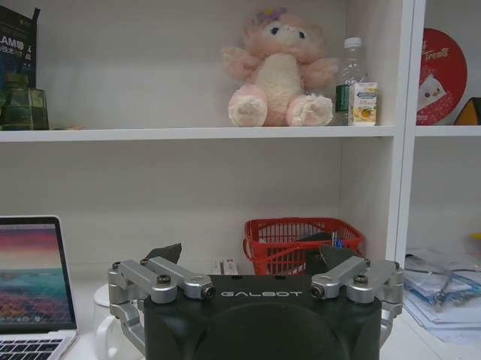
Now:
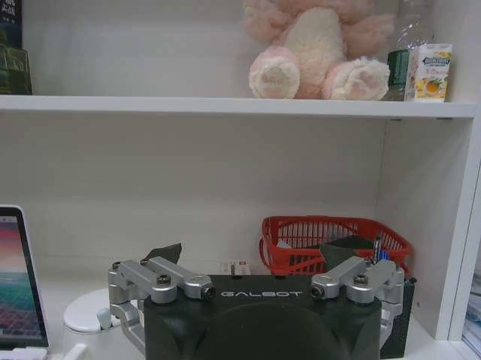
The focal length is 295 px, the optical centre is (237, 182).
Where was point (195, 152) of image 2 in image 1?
[186, 168]
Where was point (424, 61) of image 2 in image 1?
[358, 94]
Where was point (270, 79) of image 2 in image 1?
[244, 111]
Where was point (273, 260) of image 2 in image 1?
[254, 254]
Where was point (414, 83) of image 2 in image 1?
[353, 111]
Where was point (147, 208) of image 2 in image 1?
[146, 217]
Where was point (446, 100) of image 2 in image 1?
[375, 123]
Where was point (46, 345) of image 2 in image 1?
[75, 327]
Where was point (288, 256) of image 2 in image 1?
[266, 249]
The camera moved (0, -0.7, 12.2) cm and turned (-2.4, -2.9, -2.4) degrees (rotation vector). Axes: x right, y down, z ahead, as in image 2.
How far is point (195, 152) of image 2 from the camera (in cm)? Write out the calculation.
Same point in image 1: (186, 168)
Lens distortion: small
With the camera's turn undone = (186, 168) rotated by (2.4, 2.9, 2.4) degrees = (202, 154)
Disparity in x = 202 - 195 = 7 px, too small to triangulate
Depth ≈ 63.6 cm
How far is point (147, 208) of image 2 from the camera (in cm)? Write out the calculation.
Same point in image 1: (146, 217)
Lens distortion: small
With the camera's turn undone = (146, 217) rotated by (2.4, 2.9, 2.4) degrees = (161, 201)
Disparity in x = 161 - 147 = 14 px
Pixels from centre = 161 - 237 = -76 px
Depth = (focal length × move right - pixels from centre × move ahead) / disparity = (295 × 0 - (-76) × 12.2) / 14 = (0 - (-927.2)) / 14 = 927.2 / 14 = 66.2 cm
